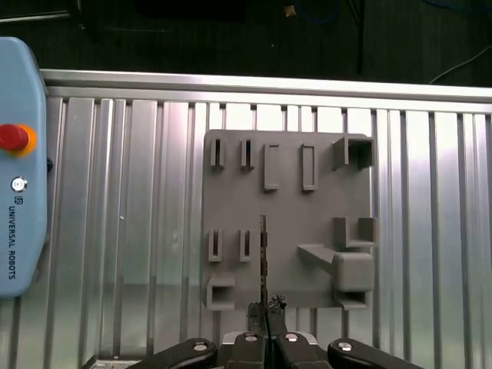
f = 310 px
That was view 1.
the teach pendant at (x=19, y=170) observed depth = 13.2 inches
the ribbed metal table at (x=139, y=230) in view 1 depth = 14.6 inches
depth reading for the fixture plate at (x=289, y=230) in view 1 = 14.7 inches
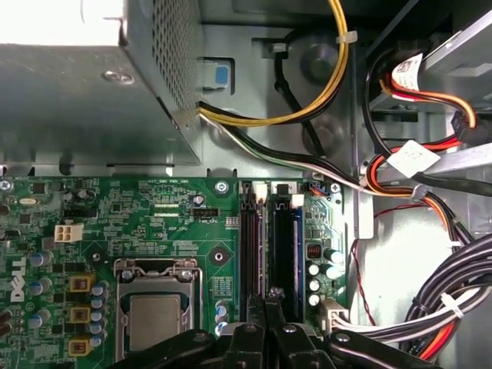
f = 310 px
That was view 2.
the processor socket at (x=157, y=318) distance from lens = 7.1 inches
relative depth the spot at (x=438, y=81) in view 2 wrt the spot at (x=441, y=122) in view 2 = -2.0 inches
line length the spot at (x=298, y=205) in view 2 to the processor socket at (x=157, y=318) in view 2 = 4.2 inches
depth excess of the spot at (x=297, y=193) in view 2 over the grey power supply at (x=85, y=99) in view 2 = 4.5 inches
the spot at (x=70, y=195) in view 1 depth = 14.6 inches
